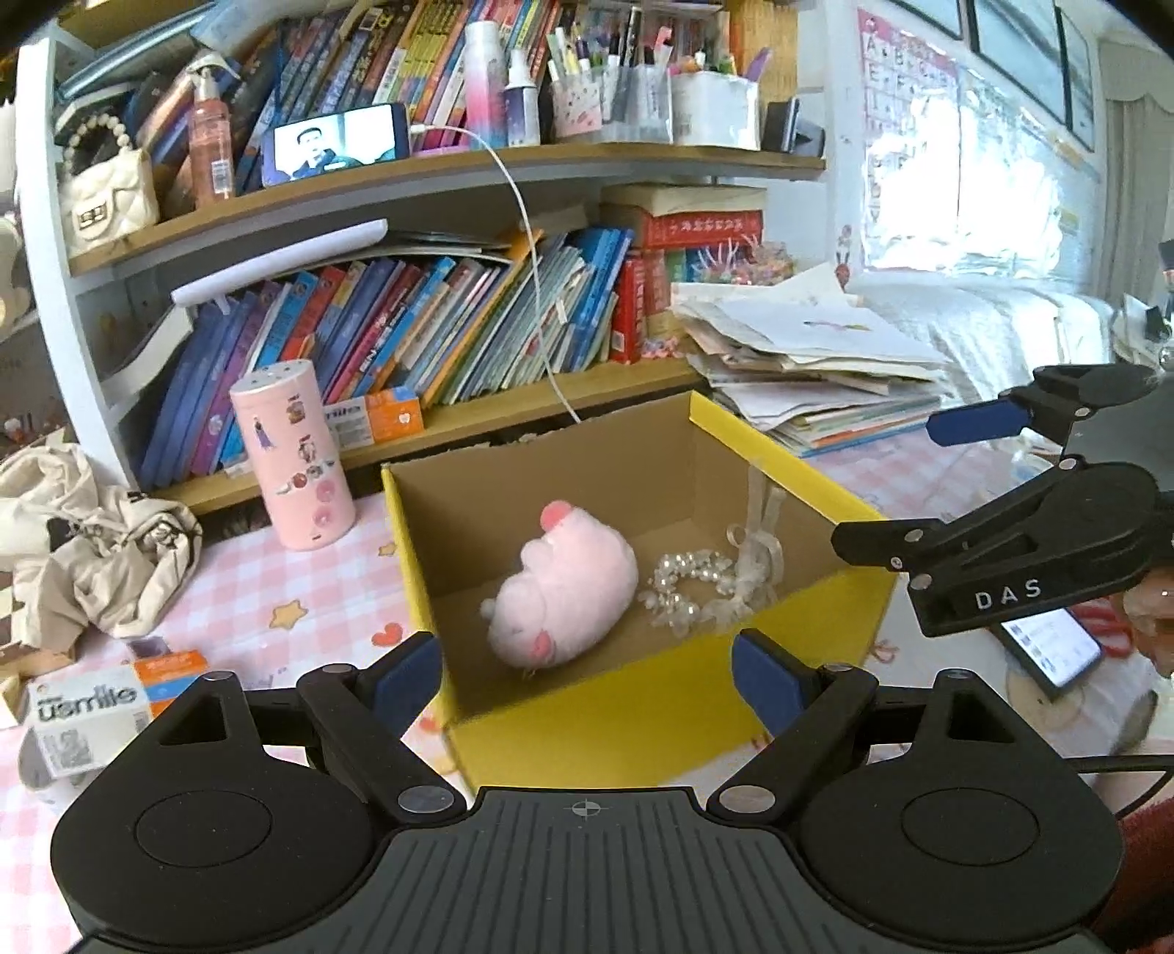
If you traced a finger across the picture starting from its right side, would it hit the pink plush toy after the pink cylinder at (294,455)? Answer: No.
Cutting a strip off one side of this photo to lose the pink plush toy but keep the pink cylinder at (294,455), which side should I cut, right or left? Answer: Right.
